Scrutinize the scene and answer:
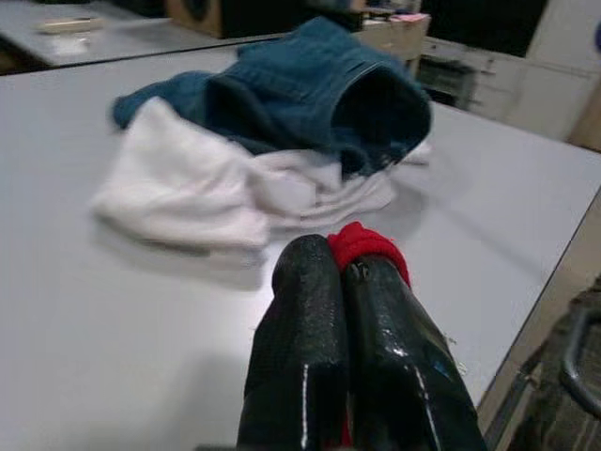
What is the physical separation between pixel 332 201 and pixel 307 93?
87 millimetres

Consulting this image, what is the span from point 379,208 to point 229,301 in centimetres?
16.4

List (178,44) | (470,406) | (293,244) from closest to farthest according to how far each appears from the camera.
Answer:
(470,406) → (293,244) → (178,44)

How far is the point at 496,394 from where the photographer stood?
0.224 metres

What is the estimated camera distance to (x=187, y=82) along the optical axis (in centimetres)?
42.9

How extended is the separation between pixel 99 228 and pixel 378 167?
241mm

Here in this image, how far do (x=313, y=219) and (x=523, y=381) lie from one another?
178 mm

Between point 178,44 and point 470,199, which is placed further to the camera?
point 178,44

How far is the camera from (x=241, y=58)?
0.342 m

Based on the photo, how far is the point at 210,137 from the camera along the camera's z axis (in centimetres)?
29.7

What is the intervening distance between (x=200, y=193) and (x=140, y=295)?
78 millimetres

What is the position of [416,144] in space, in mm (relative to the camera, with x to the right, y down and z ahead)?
(105, -77, 360)

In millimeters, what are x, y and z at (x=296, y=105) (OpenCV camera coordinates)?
(-6, -94, 298)

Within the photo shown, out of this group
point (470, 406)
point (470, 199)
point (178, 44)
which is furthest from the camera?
point (178, 44)

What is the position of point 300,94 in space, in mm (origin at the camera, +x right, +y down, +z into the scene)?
(-3, -103, 301)

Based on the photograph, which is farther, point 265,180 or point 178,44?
point 178,44

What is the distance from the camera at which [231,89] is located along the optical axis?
31.8cm

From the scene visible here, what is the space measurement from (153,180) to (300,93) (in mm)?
129

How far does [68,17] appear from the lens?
906mm

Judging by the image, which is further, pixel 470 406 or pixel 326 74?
pixel 326 74

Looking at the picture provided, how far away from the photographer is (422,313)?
6.8 cm

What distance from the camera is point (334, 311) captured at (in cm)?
6.5

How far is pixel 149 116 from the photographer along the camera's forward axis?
1.009ft
